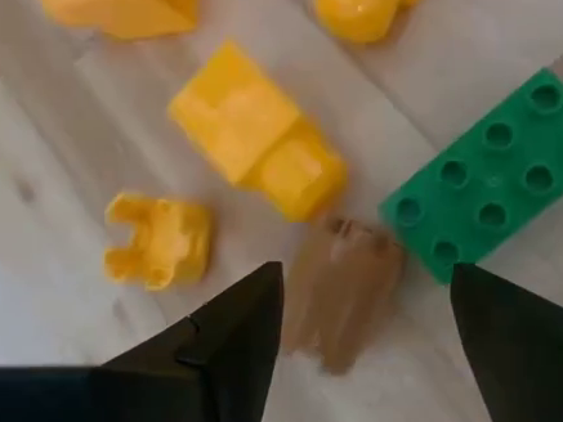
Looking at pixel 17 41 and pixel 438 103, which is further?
pixel 17 41

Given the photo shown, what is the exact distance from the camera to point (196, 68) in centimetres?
17.8

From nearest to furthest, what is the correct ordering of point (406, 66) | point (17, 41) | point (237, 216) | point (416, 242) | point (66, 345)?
point (416, 242)
point (406, 66)
point (237, 216)
point (66, 345)
point (17, 41)

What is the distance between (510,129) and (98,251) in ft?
0.553

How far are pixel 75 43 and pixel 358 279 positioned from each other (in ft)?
0.575

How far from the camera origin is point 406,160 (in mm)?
142

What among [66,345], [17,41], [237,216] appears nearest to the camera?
[237,216]

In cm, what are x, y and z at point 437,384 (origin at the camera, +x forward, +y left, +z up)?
(13.3, -5.2, -5.8)

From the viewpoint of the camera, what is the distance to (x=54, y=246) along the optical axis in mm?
200

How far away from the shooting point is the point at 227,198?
168mm

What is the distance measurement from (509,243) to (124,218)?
0.136 metres

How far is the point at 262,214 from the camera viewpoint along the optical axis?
16.2 centimetres

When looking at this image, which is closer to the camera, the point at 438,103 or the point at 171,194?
the point at 438,103

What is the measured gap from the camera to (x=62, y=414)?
0.124 feet

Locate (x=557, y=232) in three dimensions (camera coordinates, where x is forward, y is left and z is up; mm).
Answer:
(122, -87, -7)

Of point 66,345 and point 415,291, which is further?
point 66,345

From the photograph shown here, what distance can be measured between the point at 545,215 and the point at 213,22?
0.483ft

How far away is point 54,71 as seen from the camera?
208 mm

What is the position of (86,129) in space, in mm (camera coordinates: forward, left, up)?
(198, 86, 37)

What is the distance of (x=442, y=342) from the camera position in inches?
5.26

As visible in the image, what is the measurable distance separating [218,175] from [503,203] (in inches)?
4.18

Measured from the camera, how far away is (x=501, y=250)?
12.8 cm

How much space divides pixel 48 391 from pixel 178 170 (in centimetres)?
14.6
